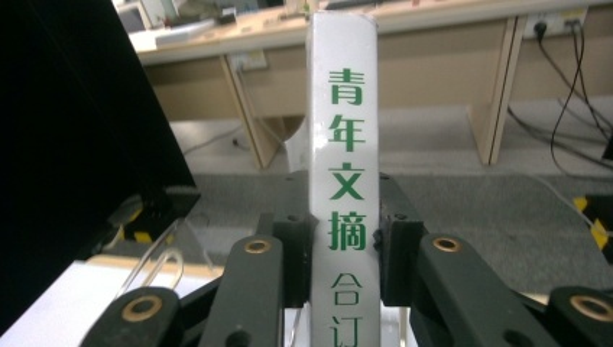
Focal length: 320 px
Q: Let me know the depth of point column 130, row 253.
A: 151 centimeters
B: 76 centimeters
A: A
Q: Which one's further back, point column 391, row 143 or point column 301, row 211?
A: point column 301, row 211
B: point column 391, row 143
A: B
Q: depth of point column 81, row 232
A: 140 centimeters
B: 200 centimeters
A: A
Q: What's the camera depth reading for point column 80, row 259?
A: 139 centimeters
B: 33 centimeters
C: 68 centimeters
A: A
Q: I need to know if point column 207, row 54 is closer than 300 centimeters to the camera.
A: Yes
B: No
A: A
